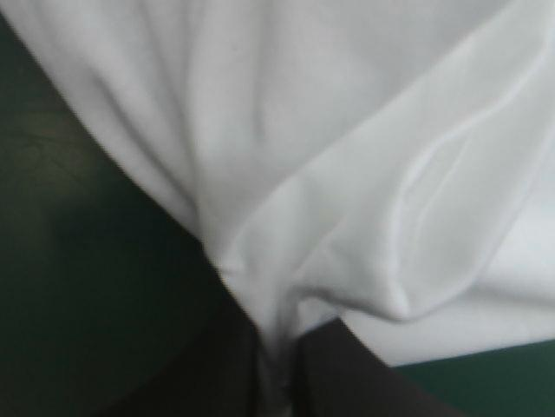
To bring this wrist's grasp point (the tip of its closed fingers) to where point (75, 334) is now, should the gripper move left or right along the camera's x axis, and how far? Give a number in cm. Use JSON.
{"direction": "left", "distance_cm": 5.5}

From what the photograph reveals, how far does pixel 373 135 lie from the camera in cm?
9.8

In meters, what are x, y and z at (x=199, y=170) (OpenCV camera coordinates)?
(-0.017, -0.004, 0.097)

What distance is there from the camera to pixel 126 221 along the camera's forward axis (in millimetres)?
107

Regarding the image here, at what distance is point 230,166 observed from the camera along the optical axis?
0.315 feet

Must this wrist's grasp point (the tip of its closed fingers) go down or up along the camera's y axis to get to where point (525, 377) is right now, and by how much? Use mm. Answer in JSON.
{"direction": "down", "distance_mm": 27}

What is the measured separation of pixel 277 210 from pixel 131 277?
4.5 cm

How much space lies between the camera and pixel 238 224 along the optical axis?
0.10 meters

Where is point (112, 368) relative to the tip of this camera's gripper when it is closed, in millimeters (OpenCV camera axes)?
(-47, 19, 1)

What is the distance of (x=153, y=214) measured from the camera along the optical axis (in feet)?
0.35

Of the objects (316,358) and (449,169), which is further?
(449,169)

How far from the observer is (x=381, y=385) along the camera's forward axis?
2.61 inches

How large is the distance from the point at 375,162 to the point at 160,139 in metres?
0.05

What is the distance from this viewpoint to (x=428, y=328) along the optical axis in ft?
0.39

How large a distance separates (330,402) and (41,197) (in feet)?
0.27

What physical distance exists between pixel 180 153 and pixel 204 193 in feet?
0.03

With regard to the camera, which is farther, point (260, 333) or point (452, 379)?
point (452, 379)

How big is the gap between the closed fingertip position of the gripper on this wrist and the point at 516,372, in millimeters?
77

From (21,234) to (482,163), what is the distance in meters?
0.11

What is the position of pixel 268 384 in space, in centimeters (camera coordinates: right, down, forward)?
(-0.1, 4.3, 9.5)

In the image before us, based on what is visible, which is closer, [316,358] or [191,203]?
[316,358]

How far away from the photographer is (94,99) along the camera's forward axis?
0.313 feet

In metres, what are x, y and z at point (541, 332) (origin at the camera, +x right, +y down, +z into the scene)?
(0.075, 0.041, 0.121)

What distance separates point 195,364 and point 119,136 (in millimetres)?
53

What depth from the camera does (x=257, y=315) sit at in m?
0.09
